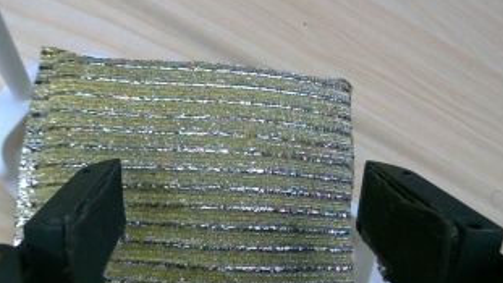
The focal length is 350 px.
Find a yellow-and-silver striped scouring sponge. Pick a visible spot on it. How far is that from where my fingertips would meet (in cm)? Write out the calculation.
Where the fingertips would meet: pixel (237, 180), depth ≈ 11.2 cm
Yellow-and-silver striped scouring sponge: pixel (228, 135), depth ≈ 12.0 cm
Ahead = object depth − fingertip depth = 12.0 − 11.2 = 0.8 cm
Right of the fingertips ≈ -0.2 cm
Down from the fingertips ≈ -1.5 cm
Distance = √(ahead² + right² + down²) = √(0.8² + (-0.2)² + (-1.5)²) = 1.7 cm
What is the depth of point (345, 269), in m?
0.119
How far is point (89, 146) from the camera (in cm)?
11.3
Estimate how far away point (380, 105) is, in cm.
20.3
